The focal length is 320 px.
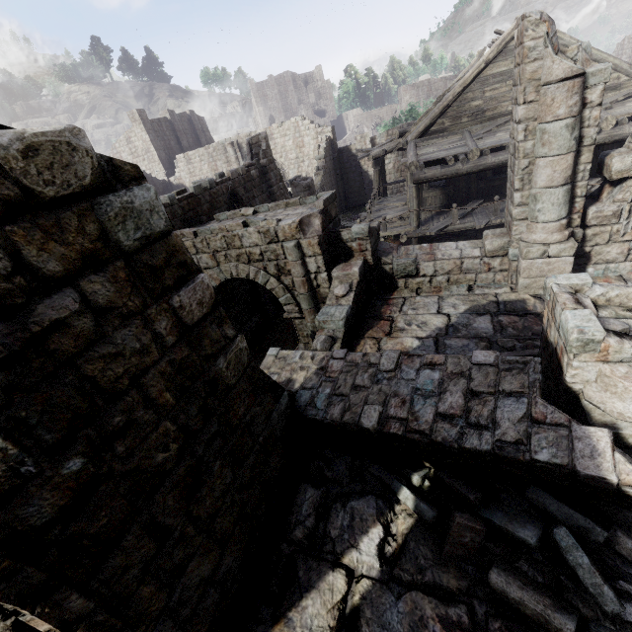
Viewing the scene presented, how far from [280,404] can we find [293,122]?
31.3m

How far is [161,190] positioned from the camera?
1395 inches

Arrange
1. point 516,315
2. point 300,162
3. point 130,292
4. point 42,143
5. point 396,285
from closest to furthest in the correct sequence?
1. point 42,143
2. point 130,292
3. point 516,315
4. point 396,285
5. point 300,162

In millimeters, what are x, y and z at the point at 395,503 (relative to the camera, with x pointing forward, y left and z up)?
(4379, -1102, -2593)

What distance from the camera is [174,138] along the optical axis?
38031mm

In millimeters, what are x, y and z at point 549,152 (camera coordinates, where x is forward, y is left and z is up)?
(6250, -4619, 3232)

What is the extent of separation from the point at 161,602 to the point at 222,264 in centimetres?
828

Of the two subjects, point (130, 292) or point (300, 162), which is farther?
point (300, 162)

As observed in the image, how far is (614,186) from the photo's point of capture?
22.4 ft

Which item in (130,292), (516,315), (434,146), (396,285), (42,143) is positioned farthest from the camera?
(434,146)

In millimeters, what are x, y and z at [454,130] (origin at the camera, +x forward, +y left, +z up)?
(13648, -5993, 7997)

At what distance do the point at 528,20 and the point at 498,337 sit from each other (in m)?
5.77

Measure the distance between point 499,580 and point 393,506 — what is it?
1376 mm

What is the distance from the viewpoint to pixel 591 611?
2.92 m

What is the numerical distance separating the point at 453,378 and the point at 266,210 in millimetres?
8265

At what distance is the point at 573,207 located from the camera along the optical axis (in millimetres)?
6848

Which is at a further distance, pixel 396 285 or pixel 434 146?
pixel 434 146

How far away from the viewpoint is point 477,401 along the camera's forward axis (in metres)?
3.84

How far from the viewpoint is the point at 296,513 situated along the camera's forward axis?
4.59m

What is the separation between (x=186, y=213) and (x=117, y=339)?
1024 centimetres

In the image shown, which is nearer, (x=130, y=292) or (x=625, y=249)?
(x=130, y=292)

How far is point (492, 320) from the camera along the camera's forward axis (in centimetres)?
718

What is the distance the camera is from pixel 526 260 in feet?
23.8
